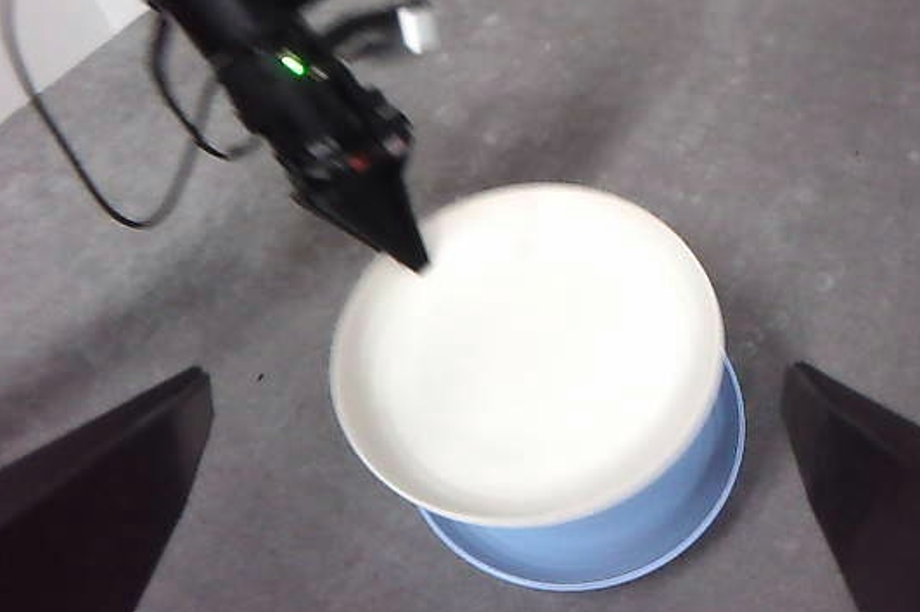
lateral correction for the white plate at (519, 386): right
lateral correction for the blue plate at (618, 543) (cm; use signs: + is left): -6.4
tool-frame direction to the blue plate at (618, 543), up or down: down
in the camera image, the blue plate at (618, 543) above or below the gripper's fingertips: below
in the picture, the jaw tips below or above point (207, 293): below
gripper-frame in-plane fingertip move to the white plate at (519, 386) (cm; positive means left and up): (-1.1, -15.6)
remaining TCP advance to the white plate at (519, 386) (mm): 229
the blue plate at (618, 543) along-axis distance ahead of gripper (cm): 21.8
